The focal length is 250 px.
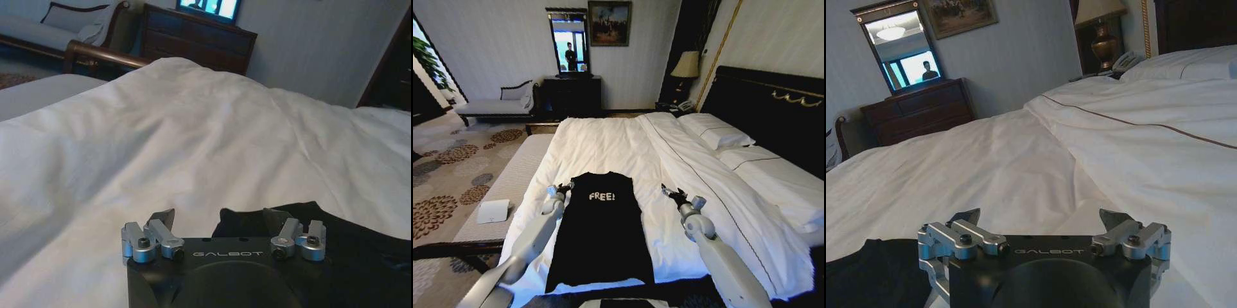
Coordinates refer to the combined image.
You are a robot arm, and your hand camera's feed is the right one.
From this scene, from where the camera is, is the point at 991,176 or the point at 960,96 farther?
the point at 960,96

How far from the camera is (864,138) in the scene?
2.921m

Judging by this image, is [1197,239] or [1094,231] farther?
[1094,231]

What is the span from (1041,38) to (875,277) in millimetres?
3363

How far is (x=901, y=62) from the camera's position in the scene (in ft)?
10.061

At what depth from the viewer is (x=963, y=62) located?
3213mm

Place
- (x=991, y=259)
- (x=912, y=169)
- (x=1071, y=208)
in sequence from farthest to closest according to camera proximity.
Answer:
1. (x=912, y=169)
2. (x=1071, y=208)
3. (x=991, y=259)

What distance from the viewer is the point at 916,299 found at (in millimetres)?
350

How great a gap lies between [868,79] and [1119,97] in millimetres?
3363

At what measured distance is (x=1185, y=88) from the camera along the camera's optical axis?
1.862ft

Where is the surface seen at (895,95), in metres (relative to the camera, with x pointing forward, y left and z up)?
(3.106, 1.660, 0.755)

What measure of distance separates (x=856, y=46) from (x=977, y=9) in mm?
1502

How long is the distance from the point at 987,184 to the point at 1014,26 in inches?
120.64

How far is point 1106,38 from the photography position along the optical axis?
2104 mm

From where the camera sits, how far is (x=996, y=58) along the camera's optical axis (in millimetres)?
3259

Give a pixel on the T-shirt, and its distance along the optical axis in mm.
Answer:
[871, 269], 433 mm

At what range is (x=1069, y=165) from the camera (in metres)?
0.658

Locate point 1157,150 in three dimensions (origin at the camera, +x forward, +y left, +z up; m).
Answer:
(0.406, -0.209, 0.009)
